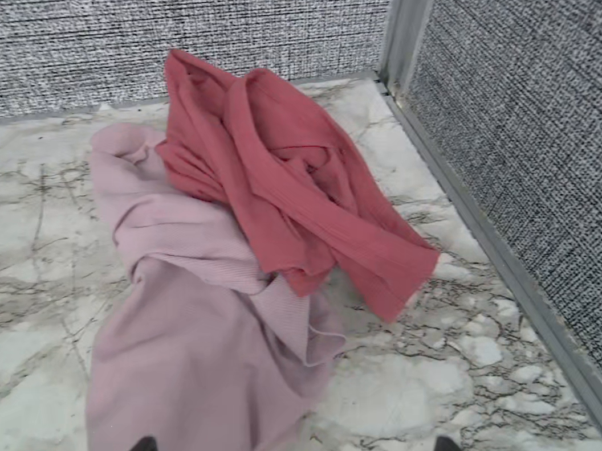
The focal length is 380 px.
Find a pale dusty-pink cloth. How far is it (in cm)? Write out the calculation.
Pixel: (216, 351)
Opposite edges: (92, 359), (332, 363)
Span in the image = sqrt((332 - 92)**2 + (363 - 359)**2) = 240 px
True span ~ 14.7 cm
Depth = focal length * true span / span in the image = 380 * 14.7 / 240 = 23.3 cm
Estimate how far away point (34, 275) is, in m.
0.315
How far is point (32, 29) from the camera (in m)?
0.402
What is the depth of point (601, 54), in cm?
28.6
